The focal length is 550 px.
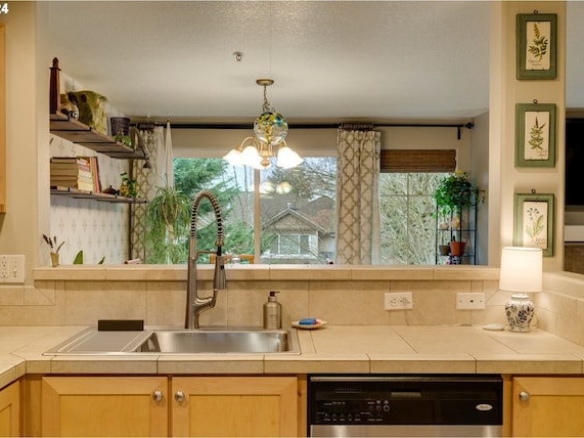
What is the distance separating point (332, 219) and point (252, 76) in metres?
2.48

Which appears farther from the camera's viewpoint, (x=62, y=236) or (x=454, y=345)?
(x=62, y=236)

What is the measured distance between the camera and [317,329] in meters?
2.19

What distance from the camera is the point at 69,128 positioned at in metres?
3.70

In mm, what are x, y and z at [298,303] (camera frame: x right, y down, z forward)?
(26, 350, 2281)

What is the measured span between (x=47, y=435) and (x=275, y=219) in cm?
483

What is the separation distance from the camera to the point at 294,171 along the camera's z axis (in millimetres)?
6512

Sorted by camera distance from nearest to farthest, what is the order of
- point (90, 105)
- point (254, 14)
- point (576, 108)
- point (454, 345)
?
point (454, 345), point (254, 14), point (90, 105), point (576, 108)

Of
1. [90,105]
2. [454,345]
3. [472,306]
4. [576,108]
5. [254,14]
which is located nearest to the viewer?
[454,345]

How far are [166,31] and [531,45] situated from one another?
7.03ft

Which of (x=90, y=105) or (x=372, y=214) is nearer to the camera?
(x=90, y=105)

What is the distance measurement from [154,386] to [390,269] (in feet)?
3.44

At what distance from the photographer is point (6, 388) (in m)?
1.63

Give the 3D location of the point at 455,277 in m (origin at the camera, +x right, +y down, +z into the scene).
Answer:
(0.68, 0.24, 2.28)

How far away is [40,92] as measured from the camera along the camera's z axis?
7.59 feet

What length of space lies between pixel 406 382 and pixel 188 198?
500 centimetres

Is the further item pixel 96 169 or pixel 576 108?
pixel 576 108

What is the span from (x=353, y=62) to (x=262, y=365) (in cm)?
294

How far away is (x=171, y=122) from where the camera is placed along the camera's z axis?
6373 millimetres

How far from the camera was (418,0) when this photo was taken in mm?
2960

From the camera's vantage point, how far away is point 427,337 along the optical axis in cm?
206

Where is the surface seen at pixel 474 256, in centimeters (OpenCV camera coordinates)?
(210, 43, 635)

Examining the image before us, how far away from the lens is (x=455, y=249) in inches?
240
